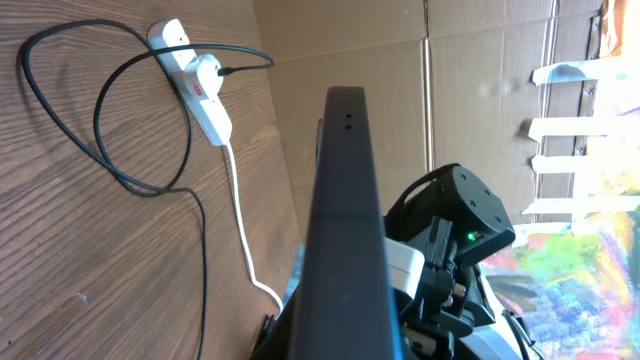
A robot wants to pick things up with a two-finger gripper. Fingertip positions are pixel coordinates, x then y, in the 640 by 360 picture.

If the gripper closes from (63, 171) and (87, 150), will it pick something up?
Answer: Yes

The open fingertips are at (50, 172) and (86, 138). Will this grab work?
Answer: Yes

